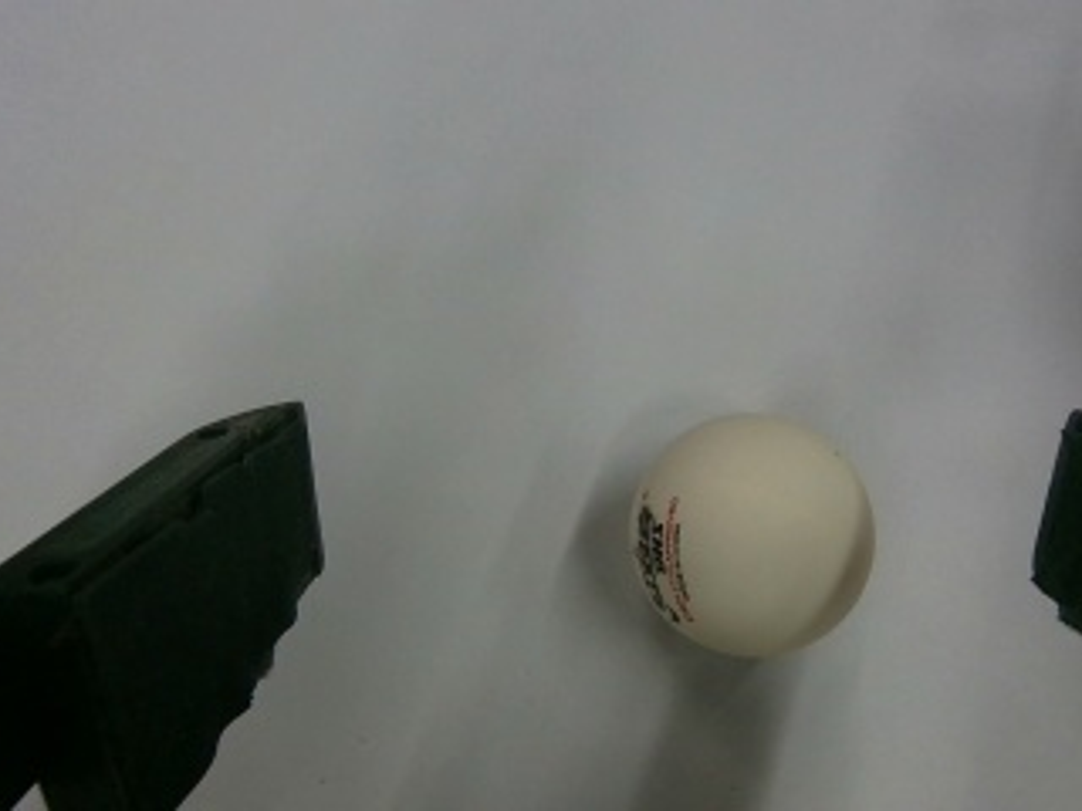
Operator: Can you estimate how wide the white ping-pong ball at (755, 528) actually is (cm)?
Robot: I'd say 3.7 cm.
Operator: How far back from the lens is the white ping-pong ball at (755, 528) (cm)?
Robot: About 10.6 cm from the camera.
